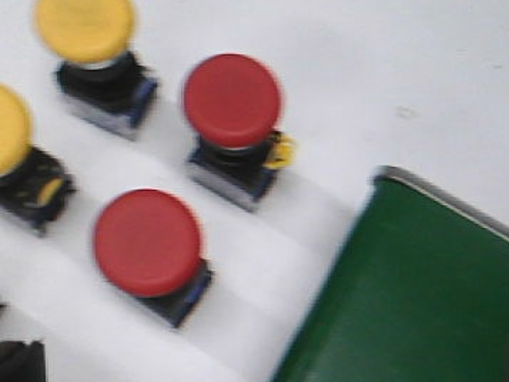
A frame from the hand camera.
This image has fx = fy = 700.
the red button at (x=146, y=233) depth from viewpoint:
9 inches
